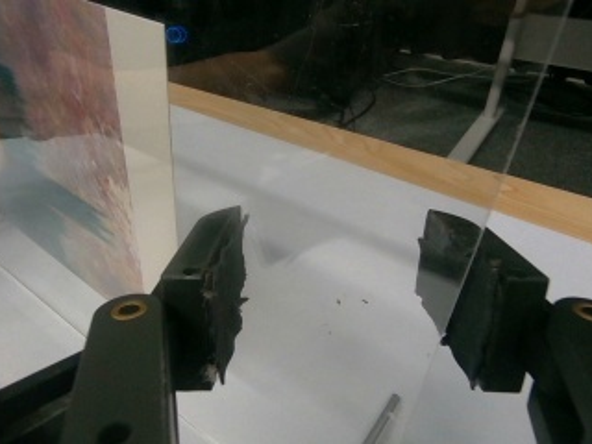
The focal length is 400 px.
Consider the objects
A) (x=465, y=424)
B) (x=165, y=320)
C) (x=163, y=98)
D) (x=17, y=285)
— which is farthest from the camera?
(x=17, y=285)

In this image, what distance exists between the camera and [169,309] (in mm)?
72

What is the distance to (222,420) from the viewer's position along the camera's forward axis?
20.0 centimetres

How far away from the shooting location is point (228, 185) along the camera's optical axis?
96mm

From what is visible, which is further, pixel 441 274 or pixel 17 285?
pixel 17 285

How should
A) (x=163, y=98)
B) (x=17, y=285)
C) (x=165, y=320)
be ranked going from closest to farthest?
(x=165, y=320) → (x=163, y=98) → (x=17, y=285)

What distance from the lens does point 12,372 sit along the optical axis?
225 mm

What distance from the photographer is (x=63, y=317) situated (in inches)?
9.91

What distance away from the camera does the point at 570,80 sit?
1.721 meters

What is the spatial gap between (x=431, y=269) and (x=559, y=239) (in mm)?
251

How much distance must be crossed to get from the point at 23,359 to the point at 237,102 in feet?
0.756

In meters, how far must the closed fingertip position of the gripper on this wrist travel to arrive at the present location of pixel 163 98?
0.056

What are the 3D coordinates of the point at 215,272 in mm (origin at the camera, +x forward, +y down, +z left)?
(75, 9, 15)

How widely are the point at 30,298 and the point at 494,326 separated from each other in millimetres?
287

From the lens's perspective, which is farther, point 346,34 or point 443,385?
point 443,385

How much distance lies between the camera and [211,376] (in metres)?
0.076

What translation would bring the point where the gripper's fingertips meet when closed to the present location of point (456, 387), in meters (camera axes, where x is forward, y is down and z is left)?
(0.094, 0.079, -0.074)

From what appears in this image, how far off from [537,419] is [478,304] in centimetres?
2.1

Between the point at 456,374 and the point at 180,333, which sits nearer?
the point at 180,333

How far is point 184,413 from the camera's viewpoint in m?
0.204

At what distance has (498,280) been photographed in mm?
72

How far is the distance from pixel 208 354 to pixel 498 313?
0.053 metres

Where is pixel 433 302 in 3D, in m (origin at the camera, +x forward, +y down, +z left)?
(0.081, 0.016, -0.028)

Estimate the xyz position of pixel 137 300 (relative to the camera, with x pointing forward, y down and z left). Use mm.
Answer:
(70, 14, 28)

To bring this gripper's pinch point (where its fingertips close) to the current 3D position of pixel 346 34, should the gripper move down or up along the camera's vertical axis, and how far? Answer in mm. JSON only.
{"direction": "up", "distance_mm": 39}

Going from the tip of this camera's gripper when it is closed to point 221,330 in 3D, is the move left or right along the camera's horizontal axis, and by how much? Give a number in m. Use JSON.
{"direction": "left", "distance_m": 0.023}
